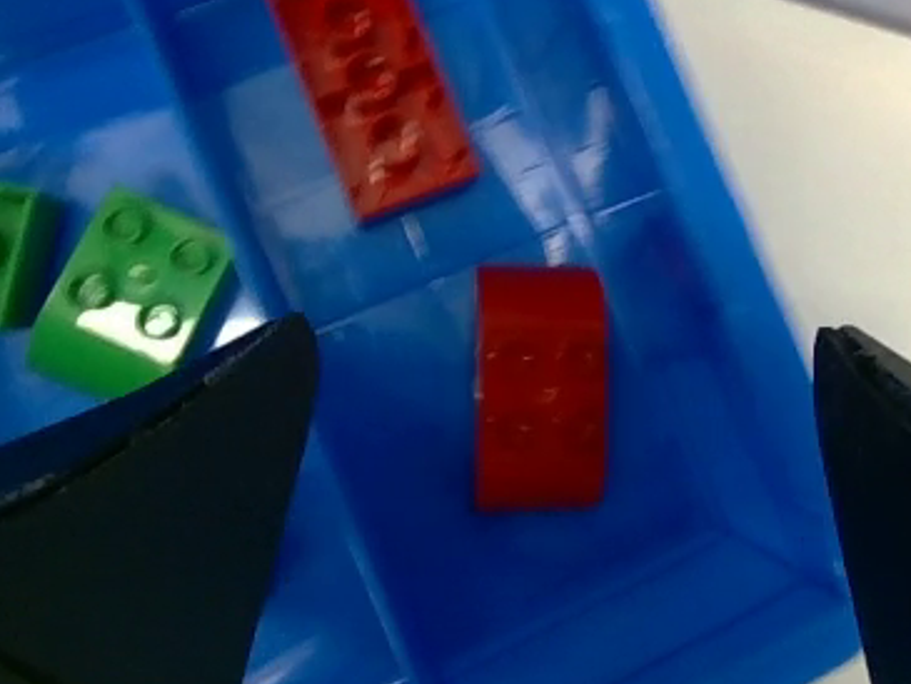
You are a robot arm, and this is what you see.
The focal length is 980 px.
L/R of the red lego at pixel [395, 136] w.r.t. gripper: left
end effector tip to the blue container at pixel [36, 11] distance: 15 cm
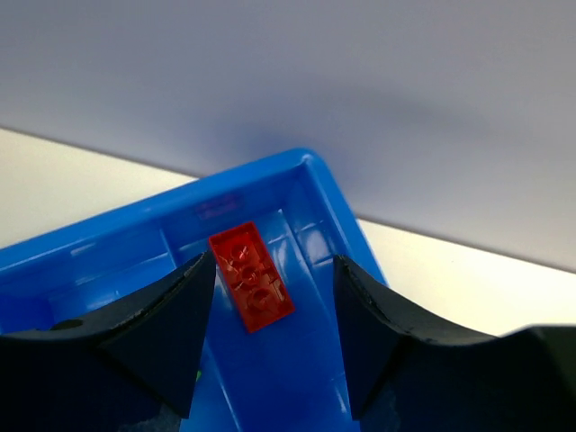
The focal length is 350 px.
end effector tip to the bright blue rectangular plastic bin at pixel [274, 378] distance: 12 cm
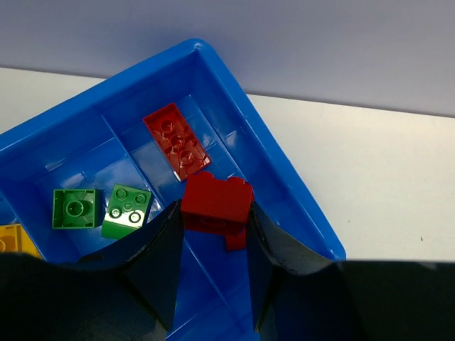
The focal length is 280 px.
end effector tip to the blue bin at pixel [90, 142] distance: 14 cm
